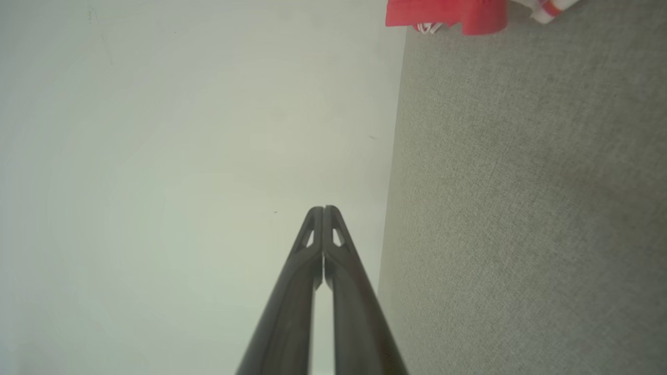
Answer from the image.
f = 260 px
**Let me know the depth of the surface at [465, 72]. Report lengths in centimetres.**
Roughly 21.4 centimetres

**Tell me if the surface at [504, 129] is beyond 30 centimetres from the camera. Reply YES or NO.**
NO

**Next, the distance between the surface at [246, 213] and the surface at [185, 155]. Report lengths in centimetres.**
Roughly 17.2 centimetres

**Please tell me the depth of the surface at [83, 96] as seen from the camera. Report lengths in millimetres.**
Roughly 468 millimetres

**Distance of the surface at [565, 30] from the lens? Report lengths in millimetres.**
Roughly 125 millimetres

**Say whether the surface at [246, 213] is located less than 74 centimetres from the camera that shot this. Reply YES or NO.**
YES

